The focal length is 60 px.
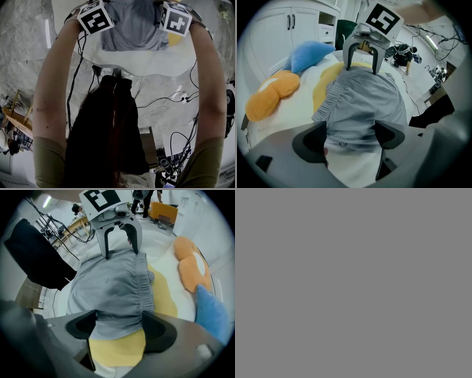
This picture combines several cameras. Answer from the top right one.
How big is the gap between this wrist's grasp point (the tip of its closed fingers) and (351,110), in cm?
2.3

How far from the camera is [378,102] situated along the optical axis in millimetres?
119

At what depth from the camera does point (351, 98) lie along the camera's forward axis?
0.401 feet

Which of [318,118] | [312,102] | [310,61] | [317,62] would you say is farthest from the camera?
[317,62]

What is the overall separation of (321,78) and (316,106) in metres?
0.120

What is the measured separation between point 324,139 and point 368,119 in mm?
94

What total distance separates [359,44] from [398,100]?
0.657ft

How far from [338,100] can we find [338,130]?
0.066 metres

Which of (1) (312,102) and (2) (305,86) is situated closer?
(1) (312,102)

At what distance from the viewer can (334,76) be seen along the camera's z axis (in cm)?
19.0

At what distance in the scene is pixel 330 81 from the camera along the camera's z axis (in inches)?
7.01

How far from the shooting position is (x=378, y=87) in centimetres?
12.5

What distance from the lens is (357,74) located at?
0.563ft

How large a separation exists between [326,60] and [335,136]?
0.402 m

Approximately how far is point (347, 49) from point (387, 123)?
19.5cm

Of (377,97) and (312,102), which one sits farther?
(312,102)

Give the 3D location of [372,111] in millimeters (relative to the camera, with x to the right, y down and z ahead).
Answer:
(42, 38, 114)

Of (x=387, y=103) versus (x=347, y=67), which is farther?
(x=347, y=67)

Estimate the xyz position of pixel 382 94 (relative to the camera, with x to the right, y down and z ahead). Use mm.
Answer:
(67, 1, 120)

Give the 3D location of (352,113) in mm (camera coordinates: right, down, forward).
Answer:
(-2, 39, 110)

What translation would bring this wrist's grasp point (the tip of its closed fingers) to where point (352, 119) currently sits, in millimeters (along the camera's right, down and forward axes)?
(-10, 0, 1)

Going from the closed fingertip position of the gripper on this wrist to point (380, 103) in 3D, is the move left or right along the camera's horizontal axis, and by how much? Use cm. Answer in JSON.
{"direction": "right", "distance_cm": 5.5}

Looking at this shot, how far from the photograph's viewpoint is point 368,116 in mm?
113

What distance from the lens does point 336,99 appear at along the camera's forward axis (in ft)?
0.414

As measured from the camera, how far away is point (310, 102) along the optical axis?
0.150 metres

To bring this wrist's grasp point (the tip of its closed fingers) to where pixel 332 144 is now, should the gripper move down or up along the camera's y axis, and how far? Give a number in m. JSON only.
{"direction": "down", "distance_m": 0.052}

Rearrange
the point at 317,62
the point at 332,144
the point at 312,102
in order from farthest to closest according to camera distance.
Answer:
the point at 317,62 → the point at 312,102 → the point at 332,144
